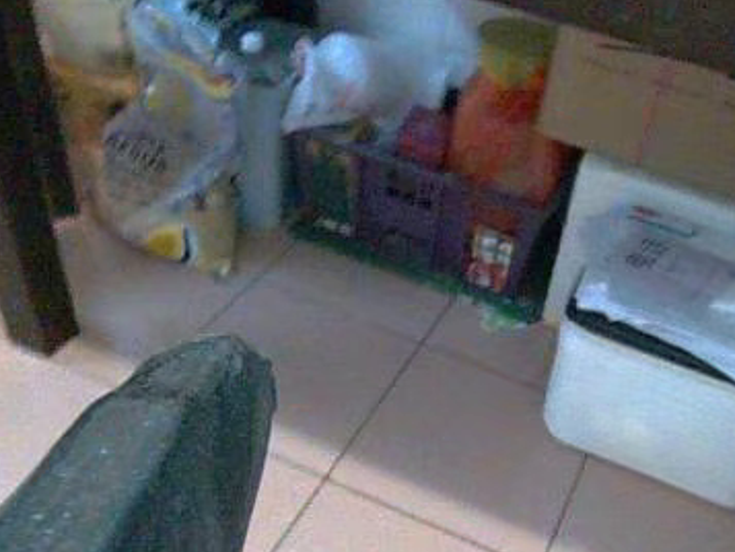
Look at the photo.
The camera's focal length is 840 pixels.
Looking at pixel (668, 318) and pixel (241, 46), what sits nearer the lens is pixel (668, 318).
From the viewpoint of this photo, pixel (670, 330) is 86.0 cm away.
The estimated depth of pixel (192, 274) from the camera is 127.3 cm.
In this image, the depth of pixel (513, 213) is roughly 116.3 cm.
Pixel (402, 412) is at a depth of 107.9 cm.
